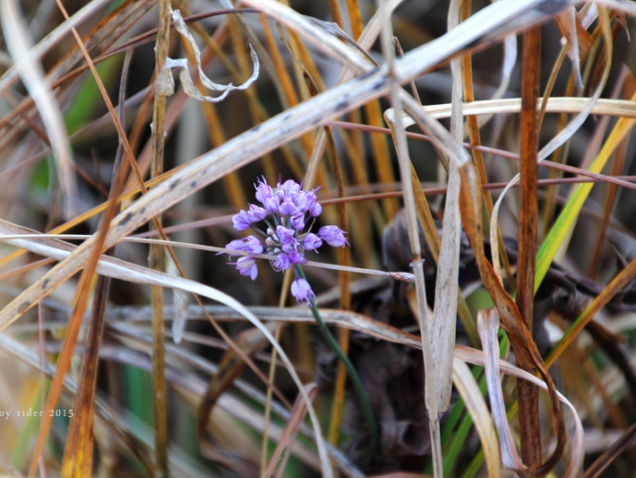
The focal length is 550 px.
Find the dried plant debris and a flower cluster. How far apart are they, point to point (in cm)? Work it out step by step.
Dried plant debris: at (185, 71), depth ≈ 15.3 cm
Flower cluster: at (282, 231), depth ≈ 15.5 cm
Gap in the image plane ≈ 5.3 cm
Depth gap = 15.5 - 15.3 = 0.2 cm
Straight-line distance = √(gap in the image plane² + depth gap²) = √(5.3² + 0.2²) = 5.3 cm
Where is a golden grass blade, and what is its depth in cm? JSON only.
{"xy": [408, 340], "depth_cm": 16.9}
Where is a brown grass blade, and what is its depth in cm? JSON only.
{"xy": [528, 235], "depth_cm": 15.2}
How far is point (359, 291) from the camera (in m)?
0.228
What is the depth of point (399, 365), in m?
0.211
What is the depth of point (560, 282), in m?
0.191
